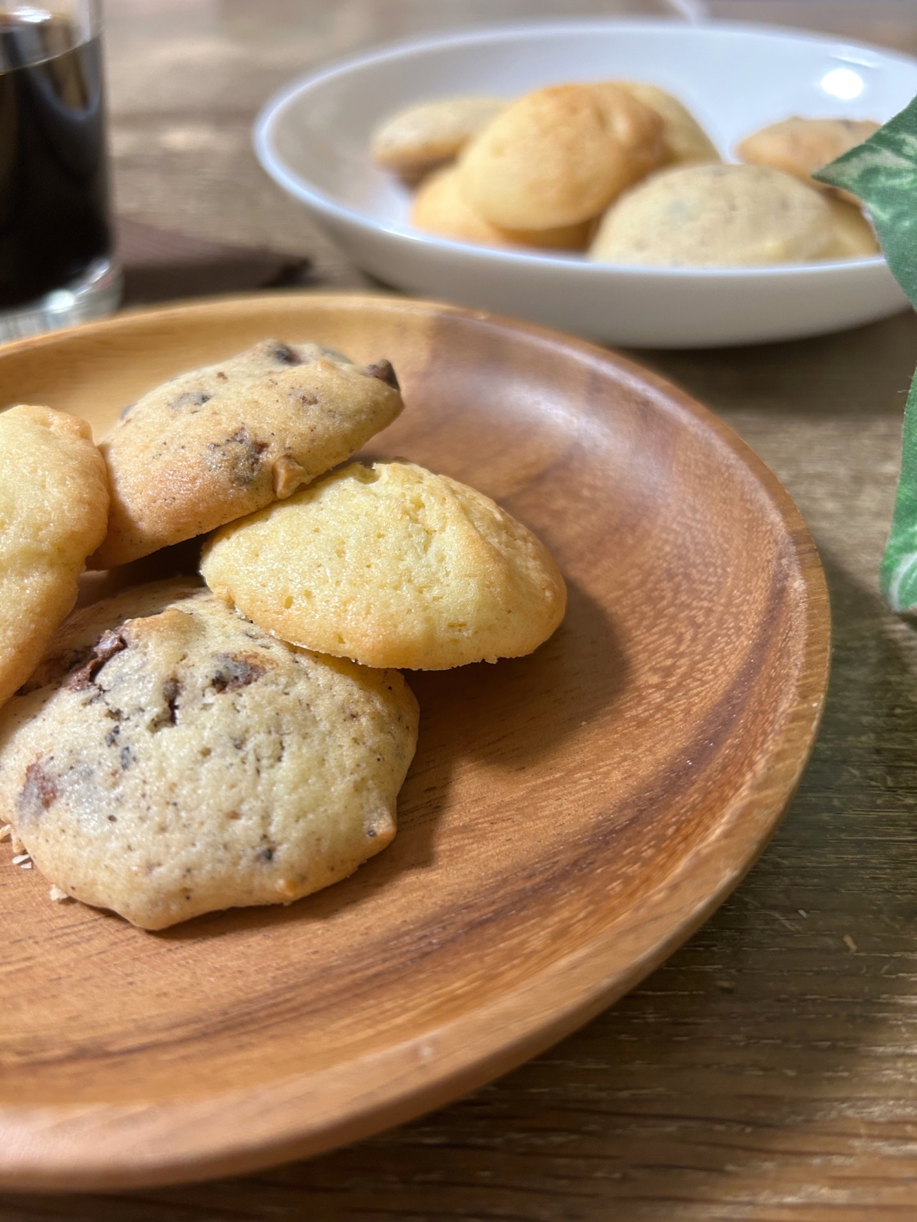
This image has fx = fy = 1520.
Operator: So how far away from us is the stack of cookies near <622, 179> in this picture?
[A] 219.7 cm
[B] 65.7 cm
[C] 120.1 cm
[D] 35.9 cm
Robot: [D] 35.9 cm
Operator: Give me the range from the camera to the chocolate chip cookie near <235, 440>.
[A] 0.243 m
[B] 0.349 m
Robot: [A] 0.243 m
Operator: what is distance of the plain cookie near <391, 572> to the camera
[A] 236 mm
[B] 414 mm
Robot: [A] 236 mm
